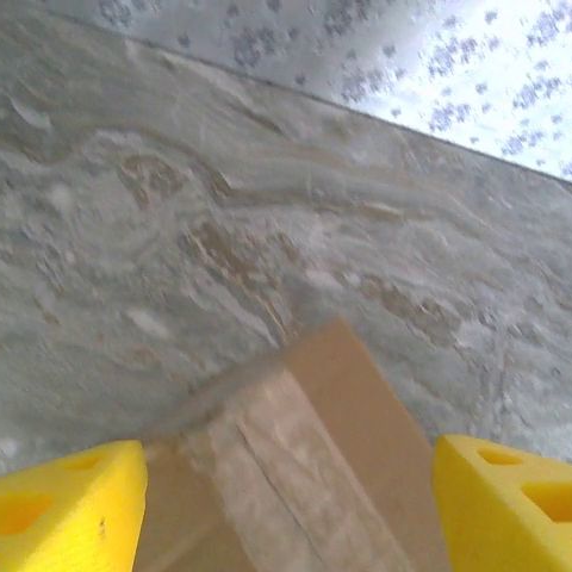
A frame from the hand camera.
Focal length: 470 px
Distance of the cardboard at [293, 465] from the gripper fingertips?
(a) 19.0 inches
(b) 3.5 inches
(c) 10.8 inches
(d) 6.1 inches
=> (b)
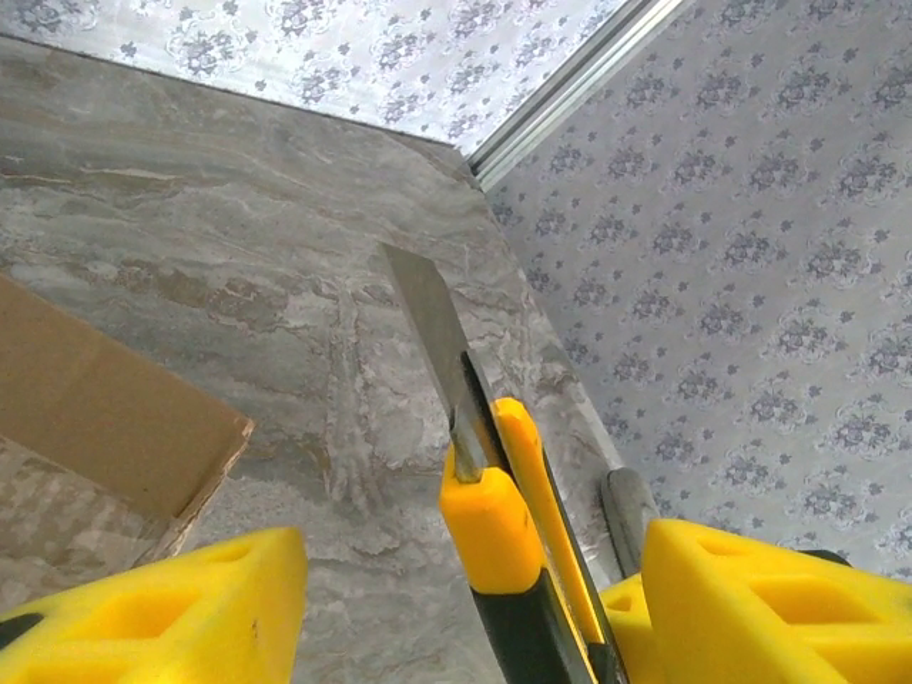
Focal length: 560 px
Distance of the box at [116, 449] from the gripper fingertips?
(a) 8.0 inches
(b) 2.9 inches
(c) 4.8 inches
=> (c)
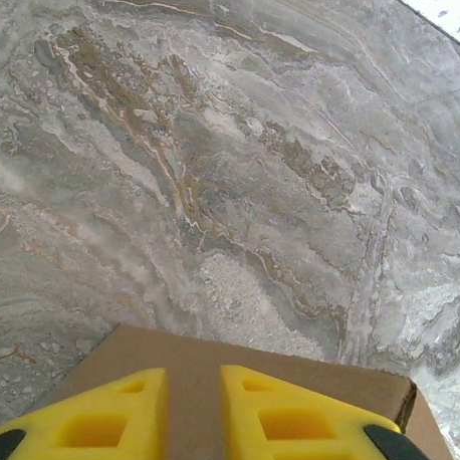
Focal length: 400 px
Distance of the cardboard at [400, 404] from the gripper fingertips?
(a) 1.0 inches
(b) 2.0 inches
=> (b)
